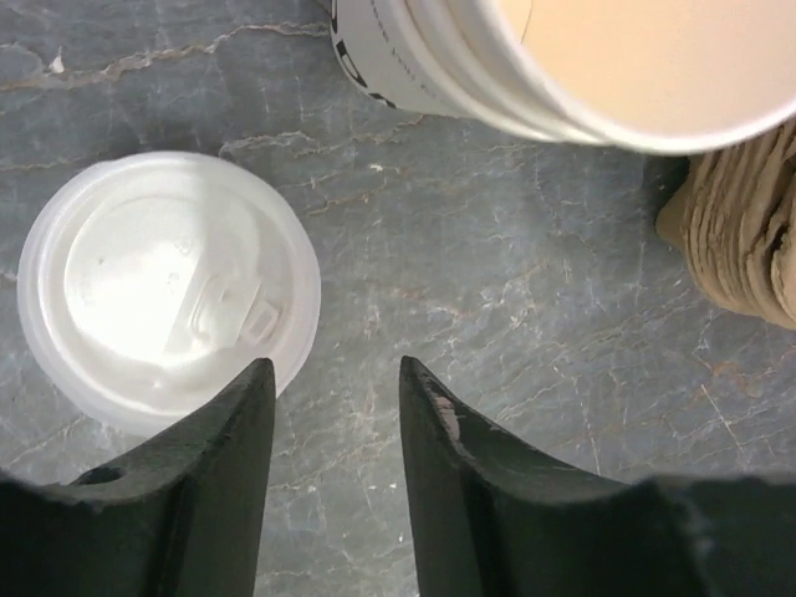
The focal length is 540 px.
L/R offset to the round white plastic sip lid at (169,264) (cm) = left 5.3
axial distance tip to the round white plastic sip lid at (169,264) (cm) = 3.8
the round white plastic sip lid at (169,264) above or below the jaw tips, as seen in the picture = above
